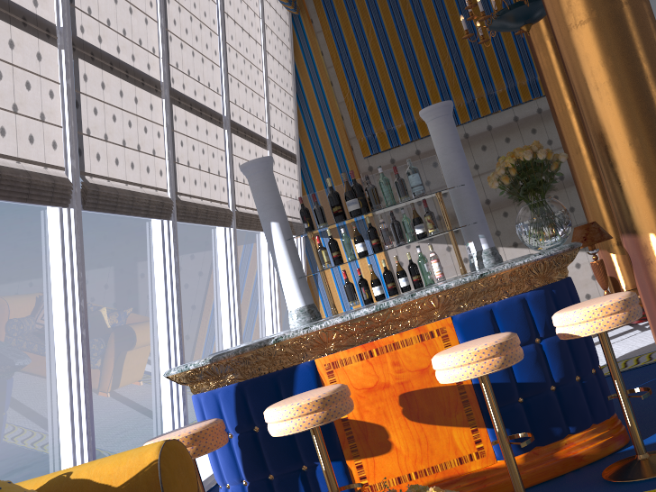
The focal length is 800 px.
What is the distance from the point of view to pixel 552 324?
396 cm

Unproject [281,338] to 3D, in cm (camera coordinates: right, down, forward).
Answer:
(-22, 45, 386)

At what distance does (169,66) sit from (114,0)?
96cm

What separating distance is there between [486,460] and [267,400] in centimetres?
111

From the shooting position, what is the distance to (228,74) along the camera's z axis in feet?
26.3

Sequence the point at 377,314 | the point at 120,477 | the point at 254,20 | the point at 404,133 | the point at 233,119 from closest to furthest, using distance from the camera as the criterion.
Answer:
the point at 120,477 < the point at 377,314 < the point at 233,119 < the point at 254,20 < the point at 404,133

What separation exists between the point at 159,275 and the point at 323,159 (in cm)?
289

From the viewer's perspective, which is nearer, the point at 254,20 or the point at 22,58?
the point at 22,58

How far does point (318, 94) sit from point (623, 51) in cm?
705

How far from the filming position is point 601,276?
7911 millimetres

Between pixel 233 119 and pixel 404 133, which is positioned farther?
pixel 404 133

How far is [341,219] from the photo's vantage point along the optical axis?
5144 millimetres

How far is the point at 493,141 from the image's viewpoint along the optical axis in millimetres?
10289

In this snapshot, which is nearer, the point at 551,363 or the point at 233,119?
the point at 551,363

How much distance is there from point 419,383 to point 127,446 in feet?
77.8

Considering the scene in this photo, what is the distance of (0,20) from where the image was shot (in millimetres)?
4269

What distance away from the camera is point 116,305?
86.7ft

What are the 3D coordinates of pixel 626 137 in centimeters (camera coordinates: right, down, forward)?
(149, -54, 396)

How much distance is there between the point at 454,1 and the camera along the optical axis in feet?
33.7

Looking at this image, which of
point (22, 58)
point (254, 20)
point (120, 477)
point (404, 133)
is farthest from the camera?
point (404, 133)

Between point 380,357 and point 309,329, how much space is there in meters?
0.37

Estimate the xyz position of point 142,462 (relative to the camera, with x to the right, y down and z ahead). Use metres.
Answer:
(-0.64, 0.75, 2.77)

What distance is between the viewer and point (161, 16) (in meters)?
6.38
